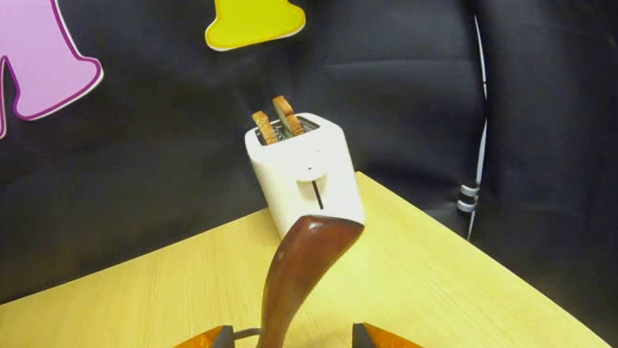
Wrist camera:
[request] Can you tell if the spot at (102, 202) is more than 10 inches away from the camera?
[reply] Yes.
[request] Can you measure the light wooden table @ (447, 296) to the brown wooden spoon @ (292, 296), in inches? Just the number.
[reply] 9
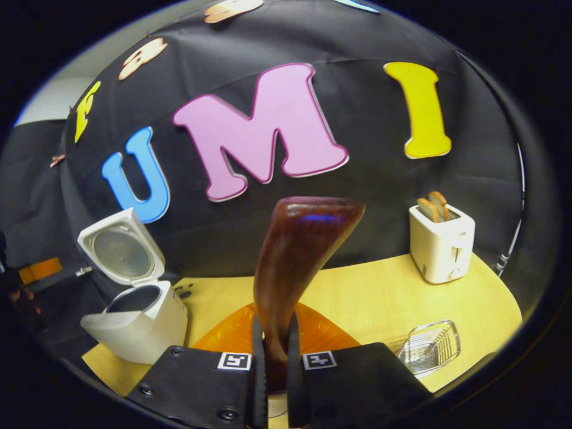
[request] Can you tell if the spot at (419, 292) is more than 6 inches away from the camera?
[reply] Yes.
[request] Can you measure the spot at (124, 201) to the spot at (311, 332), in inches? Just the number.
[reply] 28
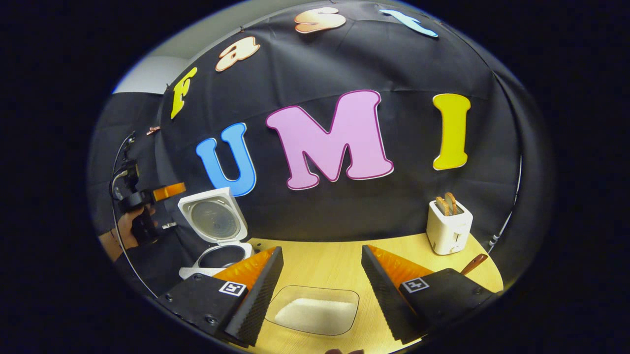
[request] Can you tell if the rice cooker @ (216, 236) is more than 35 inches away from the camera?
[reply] No.
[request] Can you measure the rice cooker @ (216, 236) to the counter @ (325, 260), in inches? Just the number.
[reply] 17
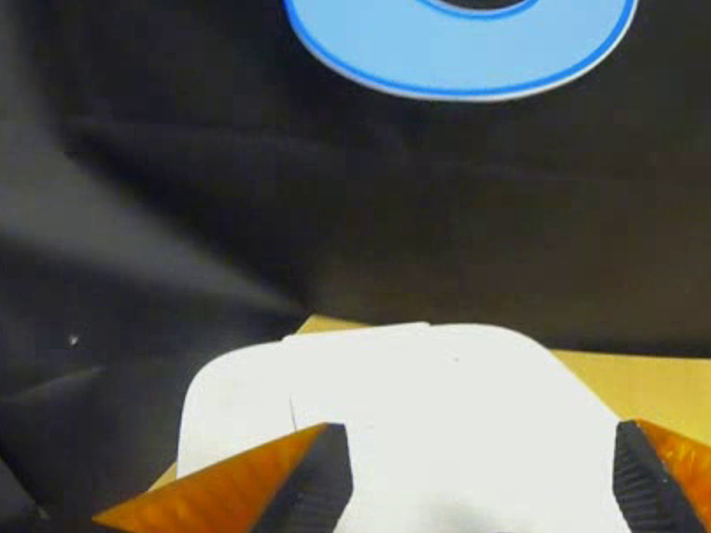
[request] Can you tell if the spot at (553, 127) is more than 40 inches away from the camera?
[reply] No.
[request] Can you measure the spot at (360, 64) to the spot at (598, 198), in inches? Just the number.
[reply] 10
